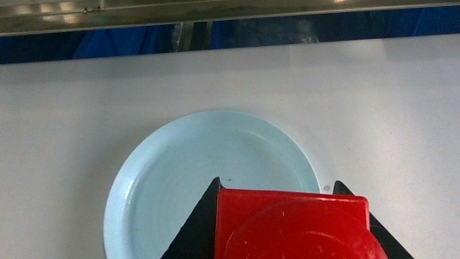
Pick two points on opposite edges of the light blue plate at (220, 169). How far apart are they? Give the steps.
True span ≈ 18.0 cm
Edges: (103, 233), (285, 134)
Span in the image = √((285 − 103)² + (233 − 134)²) = 207 px
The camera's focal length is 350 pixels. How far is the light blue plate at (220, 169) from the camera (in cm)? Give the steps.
Distance from the camera = focal length × true span ÷ span in the image = 350 × 18.0 ÷ 207 = 30.4 cm
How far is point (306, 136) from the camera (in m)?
0.342
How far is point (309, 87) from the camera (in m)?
0.374
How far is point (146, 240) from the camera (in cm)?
29.5
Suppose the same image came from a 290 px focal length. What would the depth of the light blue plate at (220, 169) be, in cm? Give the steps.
Distance from the camera = focal length × true span ÷ span in the image = 290 × 18.0 ÷ 207 = 25.2 cm
